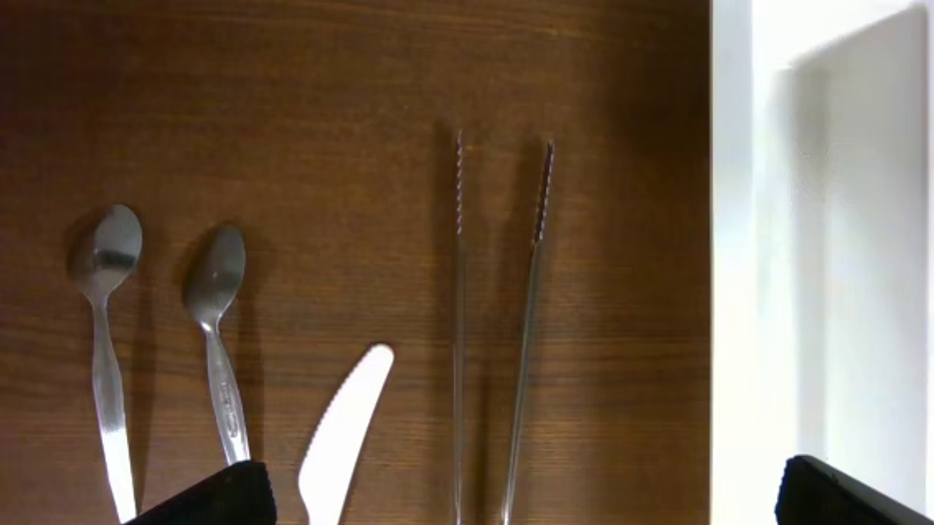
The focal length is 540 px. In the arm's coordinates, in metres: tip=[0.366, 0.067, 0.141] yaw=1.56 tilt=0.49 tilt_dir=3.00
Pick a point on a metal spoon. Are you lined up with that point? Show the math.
Metal spoon: pixel (215, 279)
Going straight down, the gripper lands at: (502, 382)
Error right in the picture ≈ -0.126 m
Error up in the picture ≈ 0.045 m
Picture right, in the arm's axes = (cos(yaw), sin(yaw)) = (cos(1.56), sin(1.56)) = (0.011, 1.000)
Picture up, in the arm's axes = (-sin(yaw), cos(yaw)) = (-1.000, 0.011)
Move = error right × picture right + error up × picture up = -0.126 × (0.011, 1.000) + 0.045 × (-1.000, 0.011) = (-0.046, -0.126) m
Goal = tip + move = (0.366, 0.067) + (-0.046, -0.126) = (0.320, -0.059) m
Length of the move = √((-0.046)² + (-0.126)²) = 0.134 m
Lined up (within 0.02 m)? 0.134 ≥ 0.02, so no
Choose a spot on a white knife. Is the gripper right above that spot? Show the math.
White knife: pixel (335, 446)
Going straight down, the gripper lands at: (502, 382)
Error right in the picture ≈ -0.074 m
Error up in the picture ≈ -0.029 m
Picture right, in the arm's axes = (cos(yaw), sin(yaw)) = (cos(1.56), sin(1.56)) = (0.011, 1.000)
Picture up, in the arm's axes = (-sin(yaw), cos(yaw)) = (-1.000, 0.011)
Move = error right × picture right + error up × picture up = -0.074 × (0.011, 1.000) + (-0.029) × (-1.000, 0.011) = (0.028, -0.074) m
Goal = tip + move = (0.366, 0.067) + (0.028, -0.074) = (0.394, -0.007) m
Length of the move = √(0.028² + (-0.074)²) = 0.079 m
Lined up (within 0.02 m)? 0.079 ≥ 0.02, so no
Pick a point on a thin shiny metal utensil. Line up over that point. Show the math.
Thin shiny metal utensil: pixel (104, 261)
Going straight down, the gripper lands at: (502, 382)
Error right in the picture ≈ -0.173 m
Error up in the picture ≈ 0.051 m
Picture right, in the arm's axes = (cos(yaw), sin(yaw)) = (cos(1.56), sin(1.56)) = (0.011, 1.000)
Picture up, in the arm's axes = (-sin(yaw), cos(yaw)) = (-1.000, 0.011)
Move = error right × picture right + error up × picture up = -0.173 × (0.011, 1.000) + 0.051 × (-1.000, 0.011) = (-0.053, -0.172) m
Goal = tip + move = (0.366, 0.067) + (-0.053, -0.172) = (0.313, -0.105) m
Length of the move = √((-0.053)² + (-0.172)²) = 0.180 m
Lined up already (within 0.02 m)? 0.180 ≥ 0.02, so no
